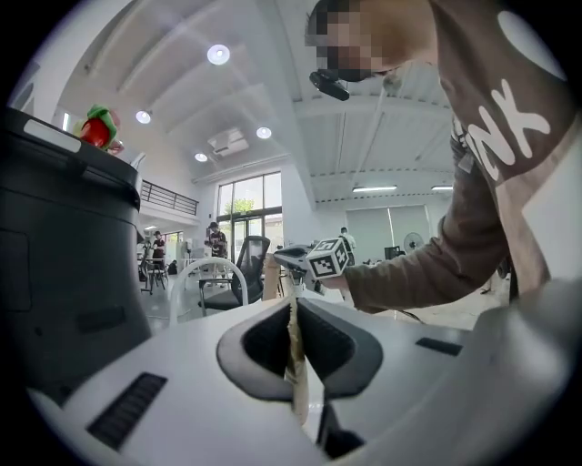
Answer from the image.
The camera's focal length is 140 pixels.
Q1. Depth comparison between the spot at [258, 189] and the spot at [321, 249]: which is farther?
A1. spot at [258, 189]

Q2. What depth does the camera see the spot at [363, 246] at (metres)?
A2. 4.7

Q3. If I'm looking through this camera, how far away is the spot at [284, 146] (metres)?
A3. 4.9

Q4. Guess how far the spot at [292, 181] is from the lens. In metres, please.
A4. 5.4

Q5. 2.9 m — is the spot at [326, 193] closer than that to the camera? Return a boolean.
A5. false

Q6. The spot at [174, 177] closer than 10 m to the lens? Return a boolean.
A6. true

